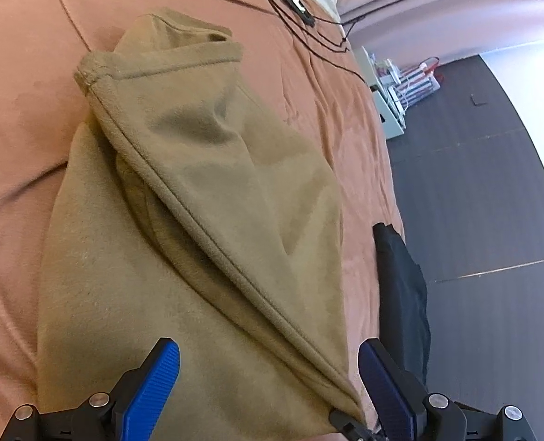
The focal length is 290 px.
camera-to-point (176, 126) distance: 15 cm
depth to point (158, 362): 9 cm
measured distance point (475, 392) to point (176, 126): 154 cm
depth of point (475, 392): 94 cm
